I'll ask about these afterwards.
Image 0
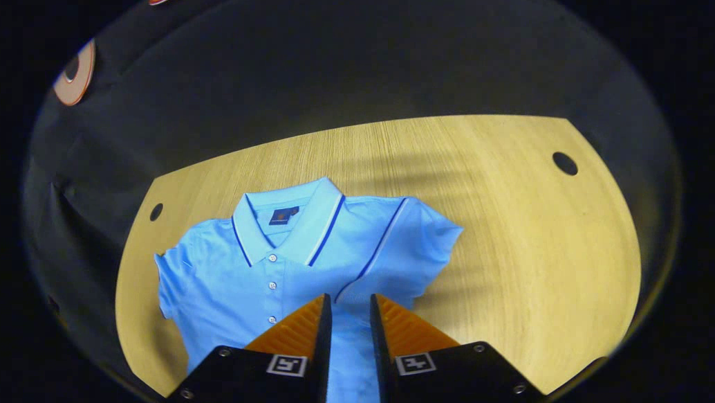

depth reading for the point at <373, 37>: 19.5 cm.
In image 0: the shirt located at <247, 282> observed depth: 23.1 cm.
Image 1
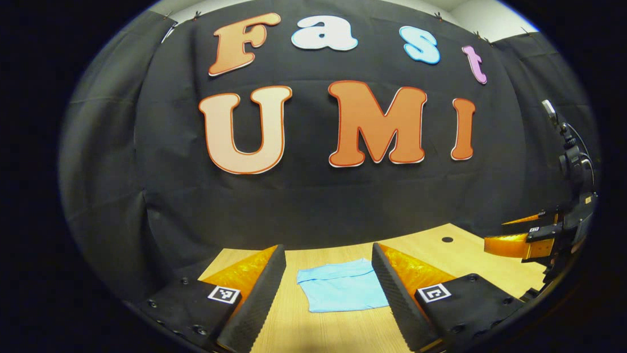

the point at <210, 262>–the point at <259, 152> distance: 57.5 cm.
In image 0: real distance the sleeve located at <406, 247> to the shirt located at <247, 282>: 19.3 cm.
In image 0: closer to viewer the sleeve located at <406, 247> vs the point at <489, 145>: The sleeve located at <406, 247>.
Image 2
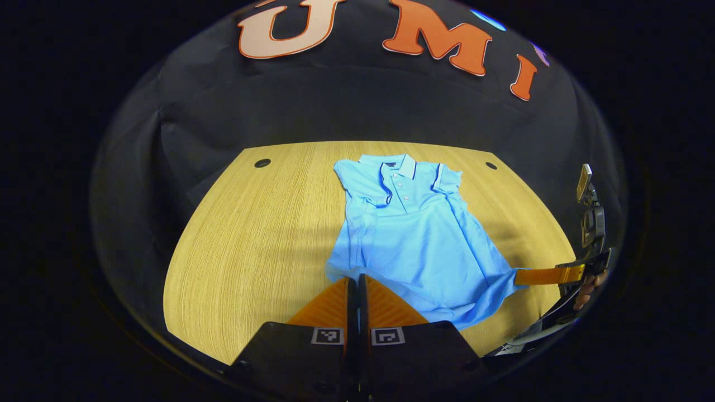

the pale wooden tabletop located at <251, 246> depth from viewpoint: 28.8 cm.
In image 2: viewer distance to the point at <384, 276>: 24.8 cm.
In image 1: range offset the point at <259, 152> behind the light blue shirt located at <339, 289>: 13.8 cm.
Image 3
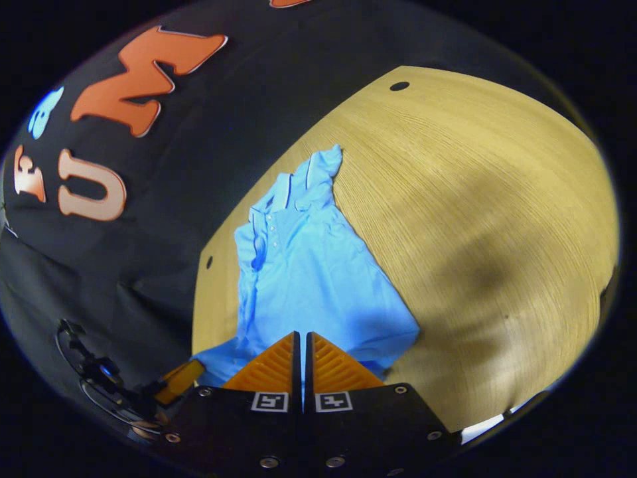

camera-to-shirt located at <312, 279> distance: 28.4 cm.
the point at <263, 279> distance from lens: 36.6 cm.
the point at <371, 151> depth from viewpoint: 31.7 cm.
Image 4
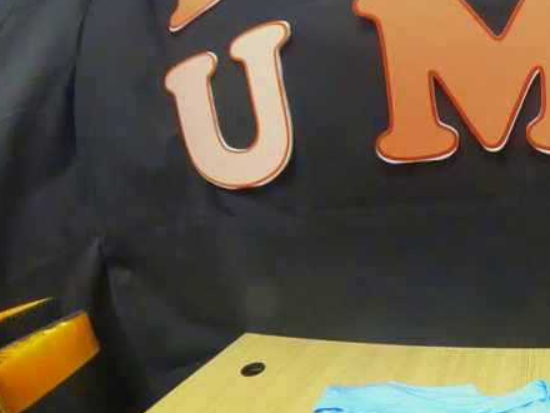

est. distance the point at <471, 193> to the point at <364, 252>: 21.6 cm.
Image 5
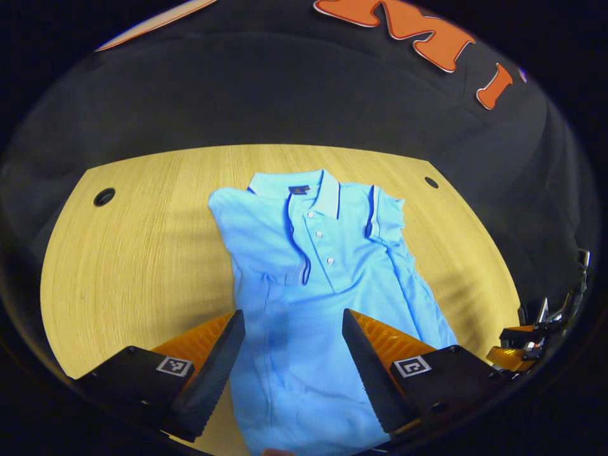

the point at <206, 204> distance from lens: 28.6 cm.
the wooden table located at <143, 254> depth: 21.0 cm.
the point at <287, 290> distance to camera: 22.5 cm.
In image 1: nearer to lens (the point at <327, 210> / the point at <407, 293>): The point at <407, 293>.
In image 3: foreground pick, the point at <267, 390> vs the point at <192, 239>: The point at <267, 390>.
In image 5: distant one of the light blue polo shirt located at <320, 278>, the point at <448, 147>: The point at <448, 147>.
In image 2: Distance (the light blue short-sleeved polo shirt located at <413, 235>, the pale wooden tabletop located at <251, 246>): 30.3 cm.
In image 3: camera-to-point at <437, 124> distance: 23.4 cm.
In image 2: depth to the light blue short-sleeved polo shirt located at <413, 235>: 31.3 cm.
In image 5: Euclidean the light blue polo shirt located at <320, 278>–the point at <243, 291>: 9.5 cm.
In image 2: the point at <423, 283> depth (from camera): 23.7 cm.
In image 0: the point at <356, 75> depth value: 25.8 cm.
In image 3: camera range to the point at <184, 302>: 73.2 cm.
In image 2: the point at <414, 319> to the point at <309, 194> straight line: 36.9 cm.
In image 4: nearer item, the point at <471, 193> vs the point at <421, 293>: The point at <471, 193>.
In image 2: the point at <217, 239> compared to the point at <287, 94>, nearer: The point at <217, 239>.
